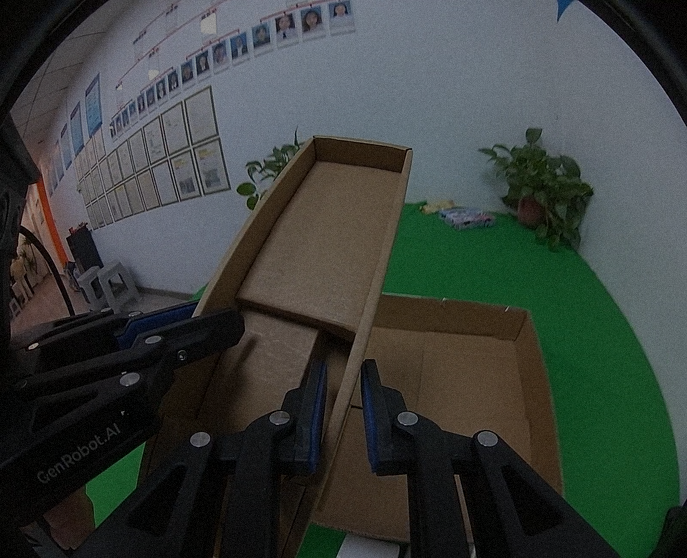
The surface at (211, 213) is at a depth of 145.9 centimetres.
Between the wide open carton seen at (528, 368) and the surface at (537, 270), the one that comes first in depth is the wide open carton seen at (528, 368).
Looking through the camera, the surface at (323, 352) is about 14.4 centimetres away.
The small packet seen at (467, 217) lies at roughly 81.9 centimetres from the camera.
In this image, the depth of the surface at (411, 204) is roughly 102.6 centimetres.
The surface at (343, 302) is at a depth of 14.5 centimetres.
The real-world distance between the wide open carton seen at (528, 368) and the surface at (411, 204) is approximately 85.4 centimetres.
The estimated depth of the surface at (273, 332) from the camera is 14.5 centimetres.
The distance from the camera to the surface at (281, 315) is 14.9 centimetres.
